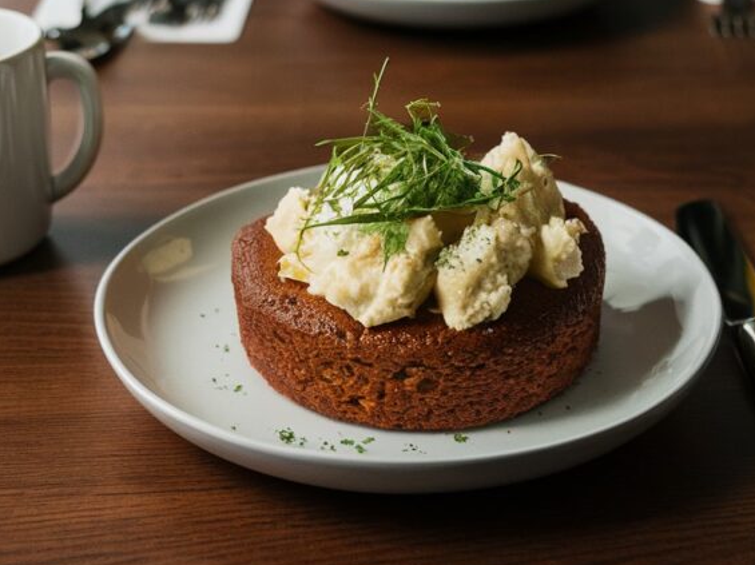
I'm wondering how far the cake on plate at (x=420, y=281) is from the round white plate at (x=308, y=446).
That's roughly 0.066 metres.
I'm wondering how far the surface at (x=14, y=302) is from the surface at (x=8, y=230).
That's roughly 0.034 metres.
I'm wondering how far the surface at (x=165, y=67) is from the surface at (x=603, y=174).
That's roughly 0.257 metres.
